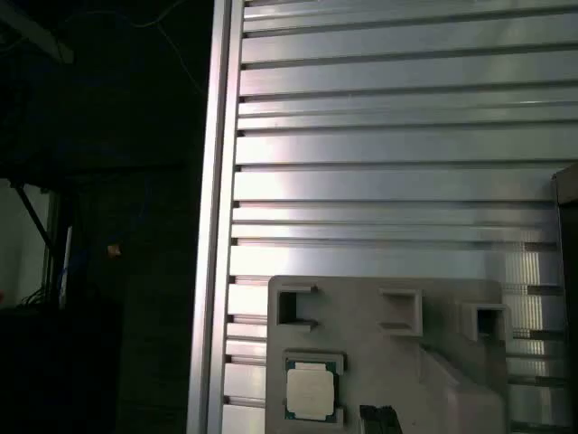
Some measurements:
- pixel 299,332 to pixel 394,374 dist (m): 0.098
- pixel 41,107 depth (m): 1.326
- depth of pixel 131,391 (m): 1.188
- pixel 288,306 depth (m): 0.338
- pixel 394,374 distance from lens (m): 0.336
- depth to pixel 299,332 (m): 0.343
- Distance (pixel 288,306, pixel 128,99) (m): 1.239
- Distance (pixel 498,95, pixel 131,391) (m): 1.313
